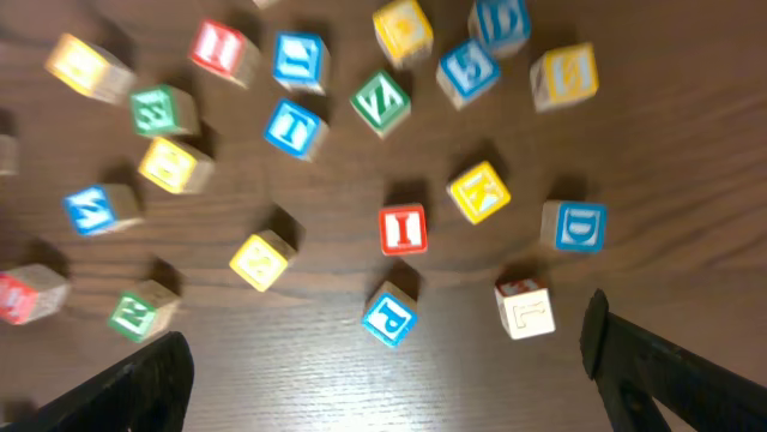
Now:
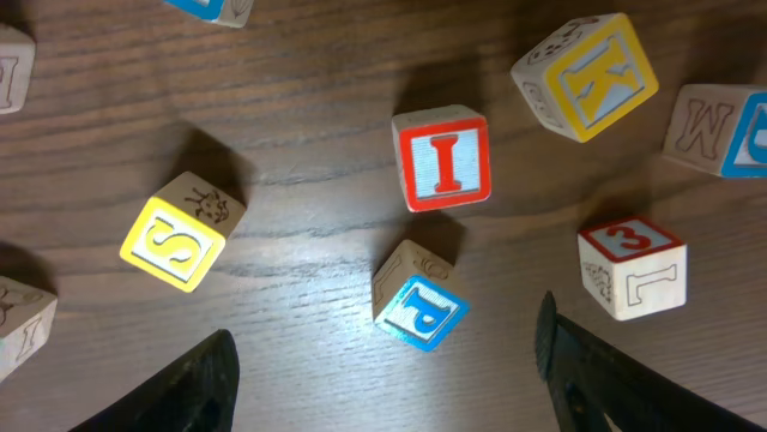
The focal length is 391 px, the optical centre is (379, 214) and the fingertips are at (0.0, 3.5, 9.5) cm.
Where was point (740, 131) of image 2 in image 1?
[560, 223]
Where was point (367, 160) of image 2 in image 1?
[367, 232]
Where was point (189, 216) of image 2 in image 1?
[270, 246]
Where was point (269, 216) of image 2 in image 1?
[310, 260]
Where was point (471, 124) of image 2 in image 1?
[415, 209]
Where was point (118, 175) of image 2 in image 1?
[233, 229]
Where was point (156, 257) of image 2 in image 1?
[249, 268]
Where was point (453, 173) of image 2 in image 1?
[407, 235]
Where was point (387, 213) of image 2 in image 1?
[376, 263]
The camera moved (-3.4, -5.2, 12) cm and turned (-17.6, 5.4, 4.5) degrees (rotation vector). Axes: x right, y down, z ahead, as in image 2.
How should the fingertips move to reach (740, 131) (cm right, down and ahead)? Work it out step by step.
Same point in image 1: (560, 223)
Lens distortion: small
Corrected for the turn = (560, 223) rotated by (17.6, -5.4, -4.5) degrees = (519, 89)
Parallax in x = 519 - 740 = -221 px
Pixels from centre = 519 - 379 = 140 px
Depth = (focal length * move right - pixels from centre * move ahead) / parallax = (391 * (-3.4) - 140 * 12) / (-221) = (-1329.4 - 1680) / (-221) = -3009.4 / (-221) = 13.6 cm
Right of the camera = (x - centre x) * depth / focal length = (740 - 379) * 13.6 / 391 = 12.6 cm
Down from the camera = (y - centre y) * depth / focal length = (131 - 214) * 13.6 / 391 = -2.9 cm
Offset = (right, down, depth) - fingertips = (12.6, -2.9, 13.6) - (0.0, 3.5, 9.5) = (12.6, -6.4, 4.1) cm
Would closing now pinch that exact spot? no
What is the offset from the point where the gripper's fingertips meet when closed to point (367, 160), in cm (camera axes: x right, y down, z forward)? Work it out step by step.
Same point in image 1: (367, 232)
Lens distortion: small
Corrected for the turn = (367, 232) rotated by (17.6, -5.4, -4.5) degrees = (325, 112)
Parallax in y = 112 - 160 = -48 px
Pixels from centre = 112 - 214 = -102 px
Depth = (focal length * move down - pixels from centre * move ahead) / parallax = (391 * (-5.2) - (-102) * 12) / (-48) = (-2033.2 - (-1224)) / (-48) = -809.2 / (-48) = 16.9 cm
Right of the camera = (x - centre x) * depth / focal length = (367 - 379) * 16.9 / 391 = -0.5 cm
Down from the camera = (y - centre y) * depth / focal length = (160 - 214) * 16.9 / 391 = -2.3 cm
Offset = (right, down, depth) - fingertips = (-0.5, -2.3, 16.9) - (0.0, 3.5, 9.5) = (-0.5, -5.8, 7.4) cm
Would closing now pinch that exact spot? no
